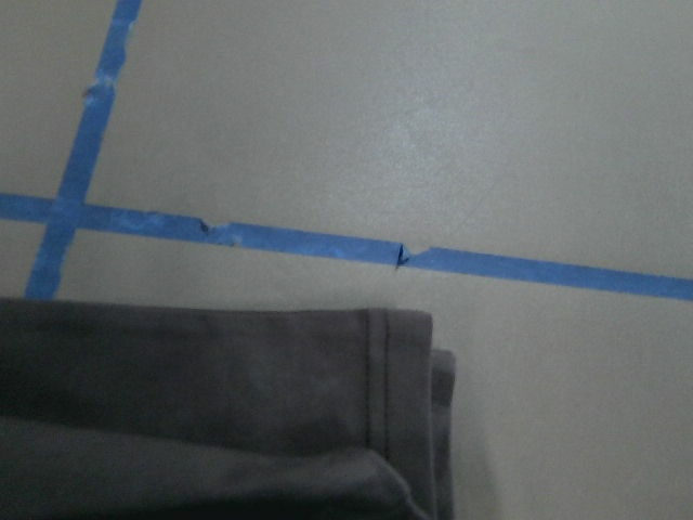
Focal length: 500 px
1. Estimate the distance from the camera to the spot at pixel (507, 349). Answer in inches. Round it.
Roughly 7 inches.
2. Depth of the spot at pixel (49, 38) from the viewer in inches? Round it.
Roughly 8 inches.
3. Can you tell how far the spot at pixel (243, 18) is from the camera in inches? Round it.
Roughly 9 inches.
4. Depth-wise, the spot at pixel (250, 392) or the spot at pixel (519, 176): which comes first?
The spot at pixel (250, 392).
